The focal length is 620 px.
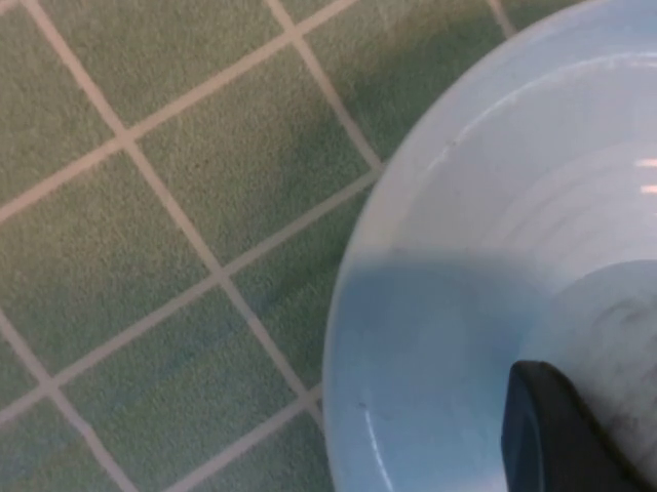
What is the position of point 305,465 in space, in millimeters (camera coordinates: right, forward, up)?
(-7, 161, -55)

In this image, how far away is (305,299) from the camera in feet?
0.519

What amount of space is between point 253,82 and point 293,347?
67 mm

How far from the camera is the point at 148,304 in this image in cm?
15.1

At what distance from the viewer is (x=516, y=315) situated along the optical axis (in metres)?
0.163

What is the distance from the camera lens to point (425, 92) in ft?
0.526

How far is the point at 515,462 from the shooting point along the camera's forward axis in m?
0.110

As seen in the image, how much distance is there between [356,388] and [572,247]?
2.63 inches

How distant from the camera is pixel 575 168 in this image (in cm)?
16.1

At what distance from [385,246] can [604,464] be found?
8.2cm

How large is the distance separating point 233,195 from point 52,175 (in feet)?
0.135

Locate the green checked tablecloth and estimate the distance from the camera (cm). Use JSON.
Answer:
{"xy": [155, 257], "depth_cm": 15.1}

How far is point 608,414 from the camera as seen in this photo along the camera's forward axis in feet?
0.335

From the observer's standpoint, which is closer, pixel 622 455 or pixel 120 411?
pixel 622 455

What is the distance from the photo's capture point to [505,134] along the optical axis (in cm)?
15.7

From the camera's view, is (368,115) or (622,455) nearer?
(622,455)

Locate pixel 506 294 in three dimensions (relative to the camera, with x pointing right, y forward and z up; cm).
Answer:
(4.5, 16.2, -1.1)
